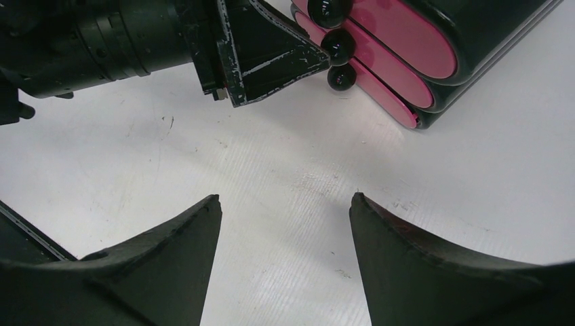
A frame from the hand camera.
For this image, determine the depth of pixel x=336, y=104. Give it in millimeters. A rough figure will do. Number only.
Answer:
344
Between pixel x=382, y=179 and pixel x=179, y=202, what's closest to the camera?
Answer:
pixel x=382, y=179
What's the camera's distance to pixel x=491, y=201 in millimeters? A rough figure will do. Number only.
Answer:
291
